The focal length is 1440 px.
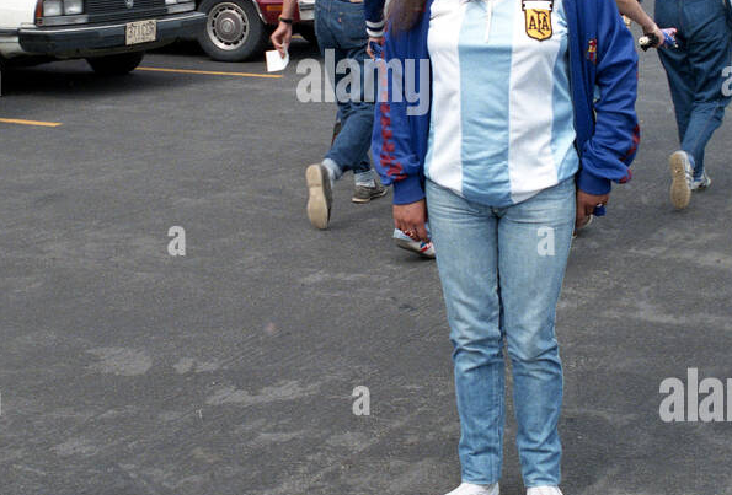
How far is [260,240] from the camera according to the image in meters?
7.02

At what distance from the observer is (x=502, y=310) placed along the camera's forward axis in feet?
12.8

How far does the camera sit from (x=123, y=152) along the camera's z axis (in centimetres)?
923

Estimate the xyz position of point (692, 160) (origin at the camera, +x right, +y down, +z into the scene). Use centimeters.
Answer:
(174, -47, 767)

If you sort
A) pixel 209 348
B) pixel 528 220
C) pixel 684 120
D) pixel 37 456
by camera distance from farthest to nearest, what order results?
pixel 684 120
pixel 209 348
pixel 37 456
pixel 528 220

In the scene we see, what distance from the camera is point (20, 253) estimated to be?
6771mm

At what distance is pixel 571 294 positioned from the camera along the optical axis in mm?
6041

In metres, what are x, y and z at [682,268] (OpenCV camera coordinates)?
(1.40, 0.09, 6.42)

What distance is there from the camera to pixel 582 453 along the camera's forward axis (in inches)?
174

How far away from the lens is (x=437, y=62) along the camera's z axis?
12.2 ft

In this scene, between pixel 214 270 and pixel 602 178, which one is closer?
pixel 602 178

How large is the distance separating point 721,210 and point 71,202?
11.4 feet

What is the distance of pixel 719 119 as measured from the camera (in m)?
7.80

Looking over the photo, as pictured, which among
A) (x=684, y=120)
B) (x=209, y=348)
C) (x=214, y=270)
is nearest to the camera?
(x=209, y=348)

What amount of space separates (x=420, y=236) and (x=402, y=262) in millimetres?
2798

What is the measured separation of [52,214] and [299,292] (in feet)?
6.54

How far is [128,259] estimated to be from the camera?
666cm

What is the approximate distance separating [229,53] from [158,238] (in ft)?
22.3

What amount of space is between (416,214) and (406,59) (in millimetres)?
413

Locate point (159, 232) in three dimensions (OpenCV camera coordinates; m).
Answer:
(-1.02, -0.07, 7.15)

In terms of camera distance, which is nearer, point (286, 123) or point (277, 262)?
point (277, 262)

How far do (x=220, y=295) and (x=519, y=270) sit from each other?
99.7 inches

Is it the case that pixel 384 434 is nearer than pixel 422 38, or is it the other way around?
pixel 422 38
